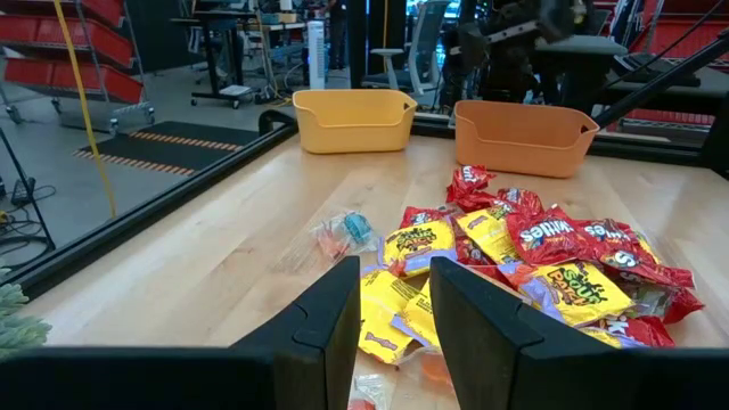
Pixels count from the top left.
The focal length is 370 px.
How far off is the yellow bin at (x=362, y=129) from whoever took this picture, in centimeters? 59.4 centimeters
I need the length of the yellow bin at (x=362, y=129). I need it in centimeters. 18.7 centimeters
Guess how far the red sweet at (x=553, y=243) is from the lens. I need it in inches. 12.2 inches
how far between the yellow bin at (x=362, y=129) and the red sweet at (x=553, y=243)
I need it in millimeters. 363 millimeters
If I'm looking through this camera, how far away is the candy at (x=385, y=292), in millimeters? 298 millimeters
